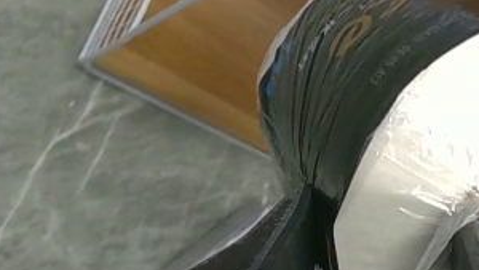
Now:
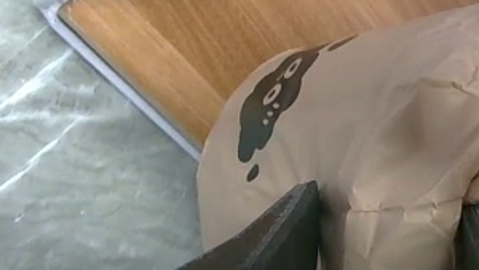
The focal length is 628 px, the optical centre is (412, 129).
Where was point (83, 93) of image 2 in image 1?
[115, 101]
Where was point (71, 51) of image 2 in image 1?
[102, 82]
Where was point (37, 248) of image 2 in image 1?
[123, 184]
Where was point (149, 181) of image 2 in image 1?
[163, 136]
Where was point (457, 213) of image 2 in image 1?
moved
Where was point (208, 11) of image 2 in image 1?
[162, 38]
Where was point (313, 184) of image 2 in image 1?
moved
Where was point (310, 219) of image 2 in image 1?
on the gripper
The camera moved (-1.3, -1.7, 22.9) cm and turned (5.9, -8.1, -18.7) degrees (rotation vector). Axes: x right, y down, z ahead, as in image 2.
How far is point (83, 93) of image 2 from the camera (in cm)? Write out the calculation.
Match in image 1: (115, 101)
Lens distortion: small
Without the rotation = (115, 101) rotated by (-5.9, 8.1, 18.7) degrees = (230, 90)
Shift in x = 230 − 83 = 147 px
Pixels from centre = 230 − 412 = -182 px
Depth = (focal length × move right − pixels from centre × move ahead) / shift = (628 × (-1.3) − (-182) × 22.9) / 147 = (-816.4 − (-4167.8)) / 147 = 3351.4 / 147 = 22.8 cm
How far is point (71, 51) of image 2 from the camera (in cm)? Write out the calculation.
Match in image 1: (102, 82)
Lens distortion: small
Without the rotation = (102, 82) rotated by (-5.9, 8.1, 18.7) degrees = (226, 70)
Shift in x = 226 − 71 = 155 px
Pixels from centre = 226 − 412 = -186 px
Depth = (focal length × move right − pixels from centre × move ahead) / shift = (628 × (-1.3) − (-186) × 22.9) / 155 = (-816.4 − (-4259.4)) / 155 = 3443 / 155 = 22.2 cm
